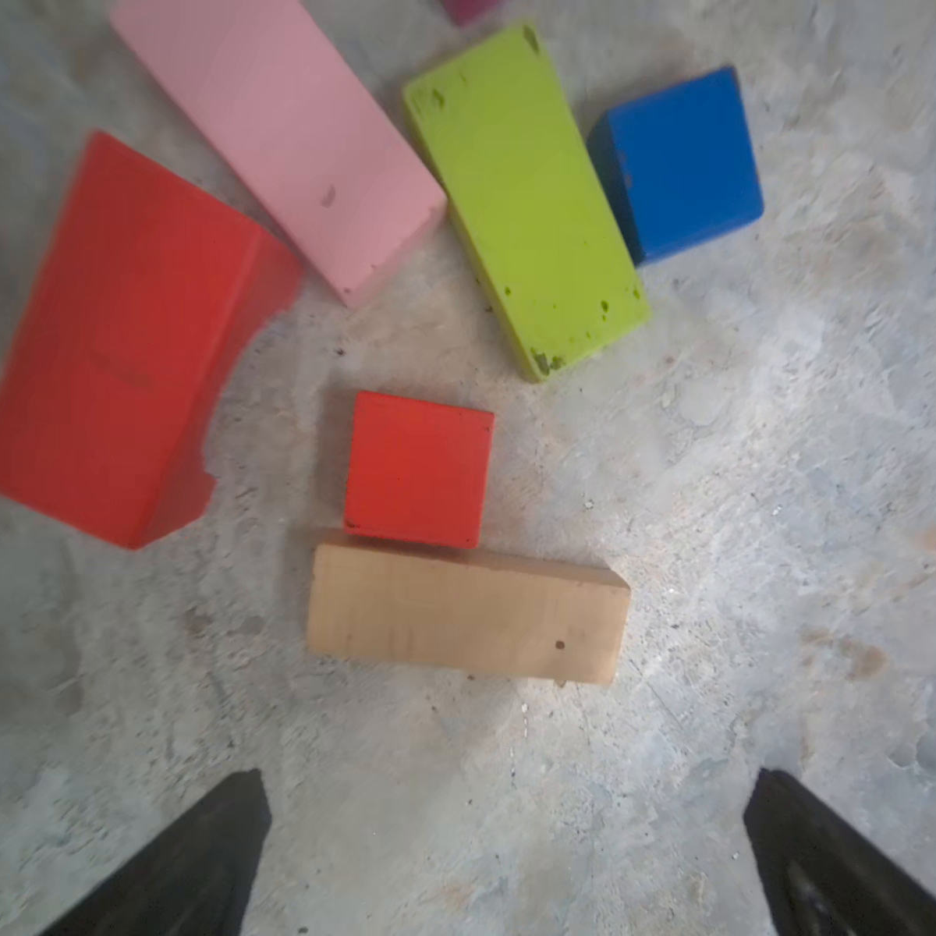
Turned upside down by a half turn, would the image show the blue cube at (671,144) in its left half?
Yes.
To crop away whatever lies beyond the red block at (417,473), on the side opposite the blue cube at (671,144), which edge of the image would you trim, left or right?
Left.
With pixel rows counted downward from the top edge, which has the larger row number, the blue cube at (671,144) or the red block at (417,473)?
The red block.
